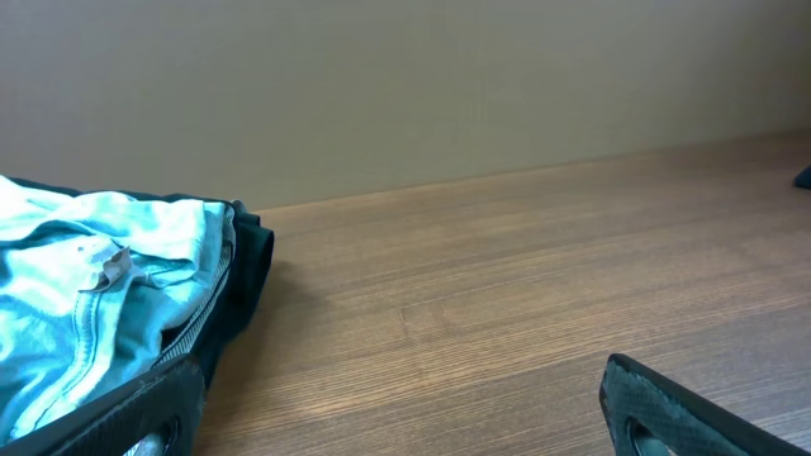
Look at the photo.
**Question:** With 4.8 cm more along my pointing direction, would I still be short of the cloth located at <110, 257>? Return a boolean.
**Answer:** true

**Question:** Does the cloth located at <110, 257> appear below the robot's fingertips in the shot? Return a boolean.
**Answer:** False.

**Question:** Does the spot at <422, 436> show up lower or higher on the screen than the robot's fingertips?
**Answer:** In the image, the spot at <422, 436> appears lower than the robot's fingertips.

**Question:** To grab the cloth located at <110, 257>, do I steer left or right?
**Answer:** Left, judging by the image.

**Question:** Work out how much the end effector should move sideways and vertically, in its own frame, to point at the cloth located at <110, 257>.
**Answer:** It's 15.9 cm left and 3.8 cm down.

